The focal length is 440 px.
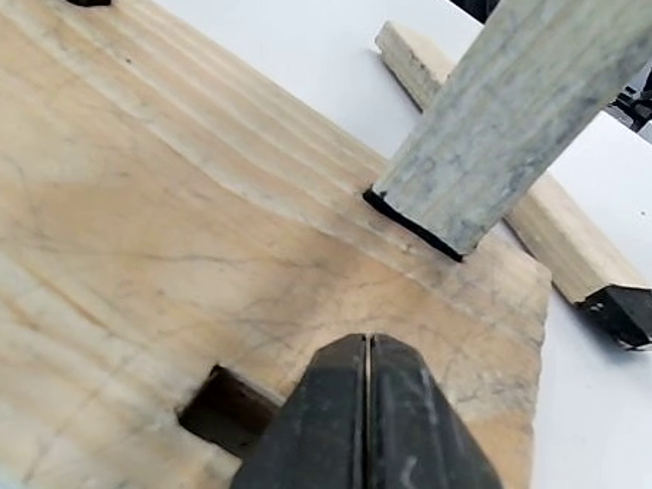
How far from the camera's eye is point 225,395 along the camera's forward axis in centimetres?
8.3

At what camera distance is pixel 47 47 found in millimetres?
136

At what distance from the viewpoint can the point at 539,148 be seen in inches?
5.64

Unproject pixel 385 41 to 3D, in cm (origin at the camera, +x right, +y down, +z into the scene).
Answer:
(4.0, -13.3, 31.2)

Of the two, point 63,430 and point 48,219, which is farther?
point 48,219

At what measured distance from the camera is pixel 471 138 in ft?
0.468

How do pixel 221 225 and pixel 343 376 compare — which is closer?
pixel 343 376

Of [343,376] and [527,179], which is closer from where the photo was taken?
[343,376]

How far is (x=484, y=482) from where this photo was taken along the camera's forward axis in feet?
0.182

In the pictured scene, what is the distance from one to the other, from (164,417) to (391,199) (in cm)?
10.0

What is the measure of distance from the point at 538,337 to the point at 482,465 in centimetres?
8.7

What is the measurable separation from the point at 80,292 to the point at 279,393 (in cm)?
4.2

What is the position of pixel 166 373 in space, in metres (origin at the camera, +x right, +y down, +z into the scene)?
(-0.029, 0.024, 0.080)

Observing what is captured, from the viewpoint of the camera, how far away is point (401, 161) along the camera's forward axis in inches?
5.78

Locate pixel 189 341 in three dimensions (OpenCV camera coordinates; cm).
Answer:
(-2.7, 1.9, 8.7)

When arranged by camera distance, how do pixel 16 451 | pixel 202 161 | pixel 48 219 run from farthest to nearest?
pixel 202 161, pixel 48 219, pixel 16 451

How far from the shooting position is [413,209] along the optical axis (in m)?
0.148

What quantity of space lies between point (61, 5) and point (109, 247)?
3.98 inches

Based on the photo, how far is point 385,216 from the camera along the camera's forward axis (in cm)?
14.7

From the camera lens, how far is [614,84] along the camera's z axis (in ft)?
0.440

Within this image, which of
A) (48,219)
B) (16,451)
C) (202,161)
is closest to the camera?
(16,451)

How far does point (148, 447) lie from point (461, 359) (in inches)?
3.09
